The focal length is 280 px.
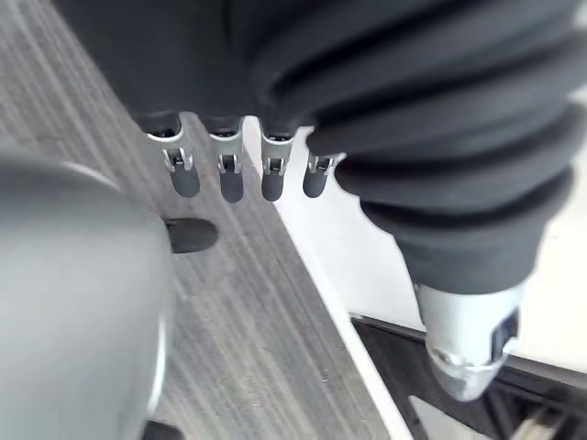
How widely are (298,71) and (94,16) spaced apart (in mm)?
48

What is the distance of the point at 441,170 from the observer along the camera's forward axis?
64 mm

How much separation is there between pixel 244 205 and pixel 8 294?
0.50 meters

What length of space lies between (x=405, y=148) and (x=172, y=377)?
671mm

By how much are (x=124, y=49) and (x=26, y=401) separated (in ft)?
0.57

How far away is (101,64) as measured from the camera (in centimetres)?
7.4

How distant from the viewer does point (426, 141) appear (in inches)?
2.43

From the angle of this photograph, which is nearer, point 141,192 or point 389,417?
point 141,192

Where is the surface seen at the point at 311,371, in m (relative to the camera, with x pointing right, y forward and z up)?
(0.024, 0.695, -0.362)

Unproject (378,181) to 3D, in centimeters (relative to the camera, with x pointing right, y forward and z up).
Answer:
(2.0, 7.4, 1.2)

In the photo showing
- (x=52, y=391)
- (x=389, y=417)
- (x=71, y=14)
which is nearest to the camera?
(x=71, y=14)

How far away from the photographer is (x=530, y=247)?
0.08 m

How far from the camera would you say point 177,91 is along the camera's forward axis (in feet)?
0.26

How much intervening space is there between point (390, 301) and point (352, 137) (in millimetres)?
435

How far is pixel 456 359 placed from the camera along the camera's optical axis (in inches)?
4.80

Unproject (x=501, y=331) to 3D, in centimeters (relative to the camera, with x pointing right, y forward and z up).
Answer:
(7.8, 10.8, -4.1)

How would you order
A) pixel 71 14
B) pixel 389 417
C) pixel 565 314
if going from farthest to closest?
pixel 389 417, pixel 565 314, pixel 71 14

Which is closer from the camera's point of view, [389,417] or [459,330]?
[459,330]

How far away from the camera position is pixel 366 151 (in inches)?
2.82

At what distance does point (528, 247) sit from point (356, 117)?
66mm

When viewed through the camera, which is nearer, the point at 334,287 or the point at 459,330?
the point at 459,330

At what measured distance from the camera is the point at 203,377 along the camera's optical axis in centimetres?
59.5

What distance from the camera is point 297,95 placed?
67mm
